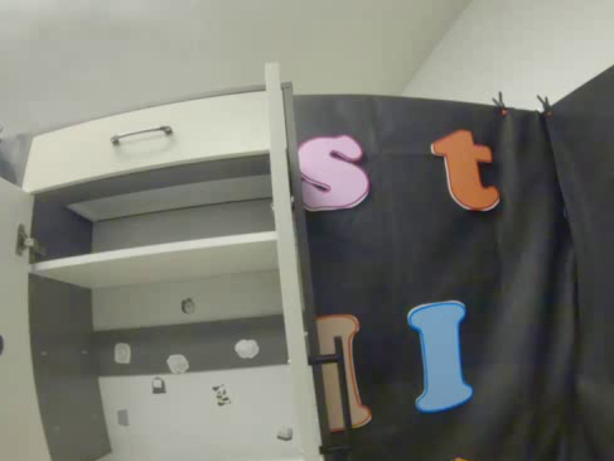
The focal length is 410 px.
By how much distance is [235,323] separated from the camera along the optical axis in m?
0.85

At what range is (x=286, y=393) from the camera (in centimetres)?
79.8

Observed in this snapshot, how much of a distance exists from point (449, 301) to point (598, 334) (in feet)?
1.50

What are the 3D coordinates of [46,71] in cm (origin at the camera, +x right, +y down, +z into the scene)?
(-162.9, -123.0, 197.3)

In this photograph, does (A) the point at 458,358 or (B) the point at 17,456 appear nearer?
(B) the point at 17,456

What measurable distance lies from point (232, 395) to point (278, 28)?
225.7 cm

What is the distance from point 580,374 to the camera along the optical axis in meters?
0.89

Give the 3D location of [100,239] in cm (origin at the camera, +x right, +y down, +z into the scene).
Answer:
(-49.4, 0.4, 88.0)

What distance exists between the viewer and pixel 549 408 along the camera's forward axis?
86.8cm

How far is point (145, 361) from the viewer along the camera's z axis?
2.650ft

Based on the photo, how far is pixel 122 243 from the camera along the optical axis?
0.88m

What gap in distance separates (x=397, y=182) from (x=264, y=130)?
0.49m

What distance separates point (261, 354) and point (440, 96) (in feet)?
6.66

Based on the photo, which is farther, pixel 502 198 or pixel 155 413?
pixel 502 198

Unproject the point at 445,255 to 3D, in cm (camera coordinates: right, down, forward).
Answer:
(35.6, 6.6, 99.6)

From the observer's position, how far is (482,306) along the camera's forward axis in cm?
96.2

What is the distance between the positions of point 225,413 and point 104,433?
0.982 ft

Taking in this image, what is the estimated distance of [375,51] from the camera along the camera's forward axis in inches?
96.59

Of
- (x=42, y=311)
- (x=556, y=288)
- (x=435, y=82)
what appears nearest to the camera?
(x=42, y=311)

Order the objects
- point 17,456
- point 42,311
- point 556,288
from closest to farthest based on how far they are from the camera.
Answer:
point 17,456 → point 42,311 → point 556,288

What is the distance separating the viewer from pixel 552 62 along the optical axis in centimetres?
122.6

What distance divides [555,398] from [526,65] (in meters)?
1.45

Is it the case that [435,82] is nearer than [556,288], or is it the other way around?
[556,288]
